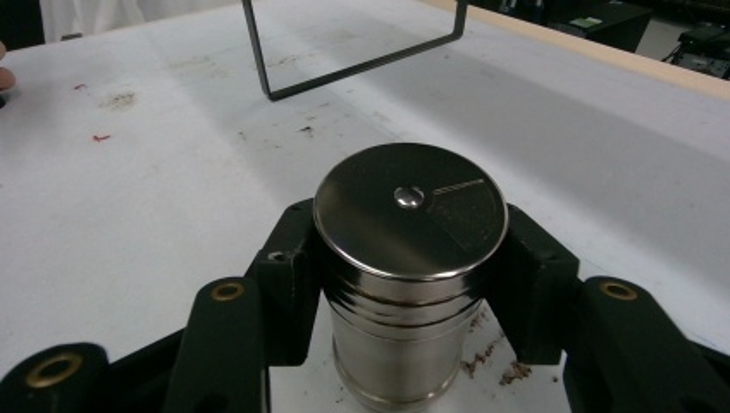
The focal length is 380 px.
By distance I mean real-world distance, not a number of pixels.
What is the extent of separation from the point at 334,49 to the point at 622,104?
0.235 metres

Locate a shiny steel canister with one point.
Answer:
[410, 214]

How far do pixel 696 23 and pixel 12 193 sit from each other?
306.7 centimetres

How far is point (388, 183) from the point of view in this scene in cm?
6.7

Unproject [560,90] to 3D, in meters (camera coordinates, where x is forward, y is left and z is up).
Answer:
(0.275, -0.144, 0.085)

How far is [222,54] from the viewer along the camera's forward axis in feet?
1.129

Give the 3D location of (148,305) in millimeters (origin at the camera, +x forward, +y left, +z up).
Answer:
(153, 89, -41)

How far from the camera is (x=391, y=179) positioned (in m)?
0.068

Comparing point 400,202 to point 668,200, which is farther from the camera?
point 668,200

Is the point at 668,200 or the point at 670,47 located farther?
the point at 670,47

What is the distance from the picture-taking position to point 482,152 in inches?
8.73

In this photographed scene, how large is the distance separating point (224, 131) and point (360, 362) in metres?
0.206

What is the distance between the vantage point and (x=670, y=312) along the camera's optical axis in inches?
5.65

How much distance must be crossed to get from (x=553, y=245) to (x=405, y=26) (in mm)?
363

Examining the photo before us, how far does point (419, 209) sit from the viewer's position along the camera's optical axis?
0.204ft

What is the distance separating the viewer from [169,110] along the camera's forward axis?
0.883ft

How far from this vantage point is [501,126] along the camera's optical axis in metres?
0.242

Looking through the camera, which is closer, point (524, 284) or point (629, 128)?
point (524, 284)
